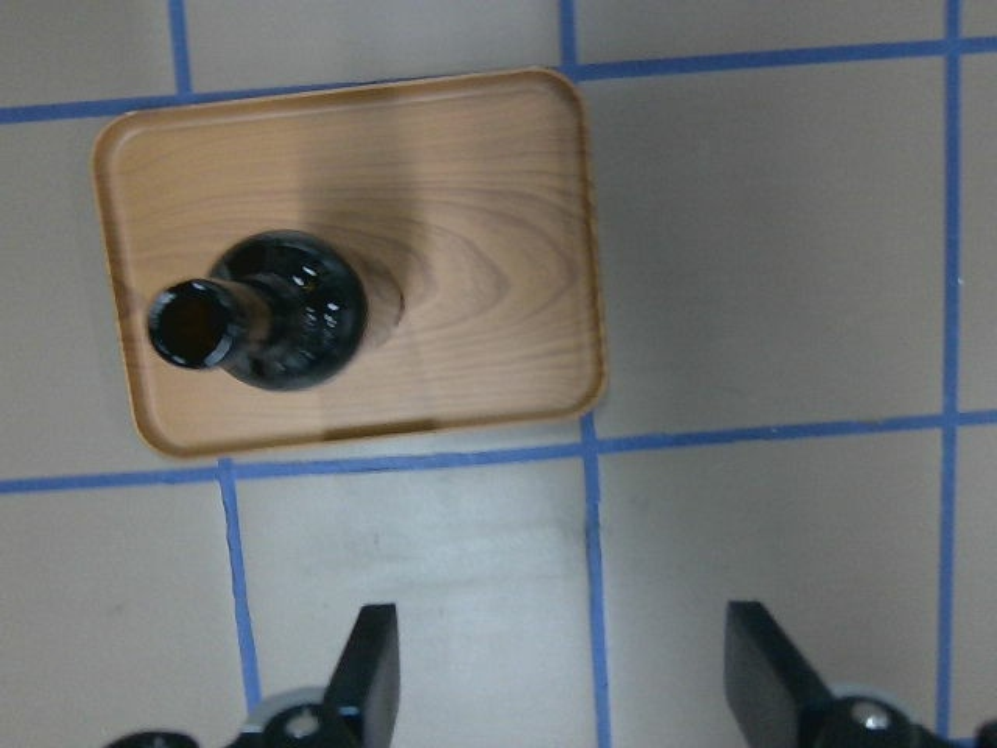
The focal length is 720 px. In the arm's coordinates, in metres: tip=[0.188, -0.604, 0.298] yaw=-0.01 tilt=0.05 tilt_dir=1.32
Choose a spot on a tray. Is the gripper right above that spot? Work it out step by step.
Tray: pixel (452, 179)
Spot straight below the gripper: (521, 436)
Error right in the picture ≈ -0.039 m
Error up in the picture ≈ 0.158 m
Picture right, in the arm's axes = (cos(yaw), sin(yaw)) = (cos(-0.01), sin(-0.01)) = (1.000, -0.010)
Picture up, in the arm's axes = (-sin(yaw), cos(yaw)) = (0.010, 1.000)
Move = error right · picture right + error up · picture up = -0.039 · (1.000, -0.010) + 0.158 · (0.010, 1.000) = (-0.037, 0.158) m
New position = tip + move = (0.188, -0.604) + (-0.037, 0.158) = (0.151, -0.446) m
Distance to move = √((-0.037)² + 0.158²) = 0.162 m
Lined up (within 0.02 m)? 0.162 ≥ 0.02, so no
